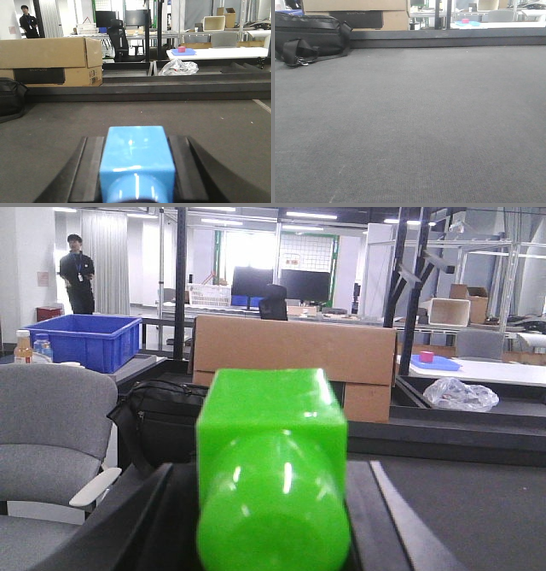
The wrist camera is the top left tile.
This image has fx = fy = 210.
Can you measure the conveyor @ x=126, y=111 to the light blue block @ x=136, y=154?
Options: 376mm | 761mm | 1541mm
761mm
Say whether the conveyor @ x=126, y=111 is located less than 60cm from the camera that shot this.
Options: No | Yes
No
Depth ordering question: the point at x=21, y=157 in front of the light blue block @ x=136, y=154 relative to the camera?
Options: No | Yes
No
